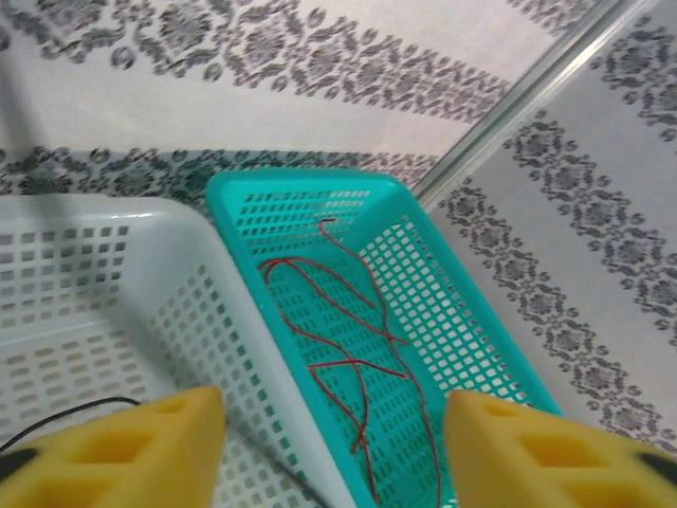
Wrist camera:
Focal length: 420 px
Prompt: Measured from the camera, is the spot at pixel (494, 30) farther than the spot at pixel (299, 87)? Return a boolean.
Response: true

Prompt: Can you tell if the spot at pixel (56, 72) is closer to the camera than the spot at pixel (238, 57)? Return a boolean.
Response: true

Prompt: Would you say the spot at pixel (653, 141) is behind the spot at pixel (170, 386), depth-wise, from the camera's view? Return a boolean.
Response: true

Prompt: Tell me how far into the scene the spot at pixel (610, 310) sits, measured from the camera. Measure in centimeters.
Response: It's roughly 53.5 centimeters from the lens.

